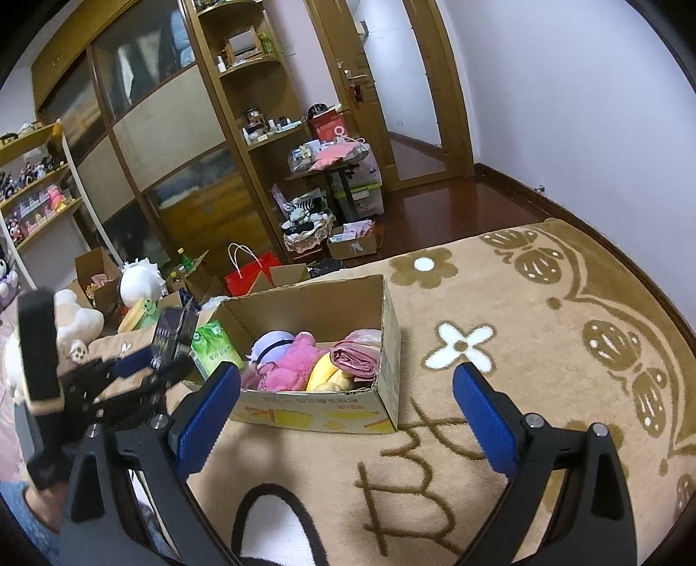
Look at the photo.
Query: Estimate how far from the lens point [369, 120] is. (in centimetres) Tell me briefly.
Result: Maybe 158.8 cm.
Query: Give the pixel coordinates of a tan flowered blanket.
Result: [544, 348]
